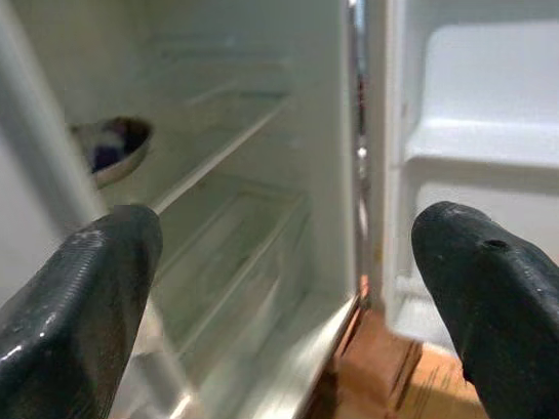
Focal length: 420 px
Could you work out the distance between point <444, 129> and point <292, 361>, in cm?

45.4

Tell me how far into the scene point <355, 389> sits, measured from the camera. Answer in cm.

79.6

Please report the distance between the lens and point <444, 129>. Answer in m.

0.536

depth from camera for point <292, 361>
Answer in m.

0.735

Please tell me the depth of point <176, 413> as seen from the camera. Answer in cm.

39.1

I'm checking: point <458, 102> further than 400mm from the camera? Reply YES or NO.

YES

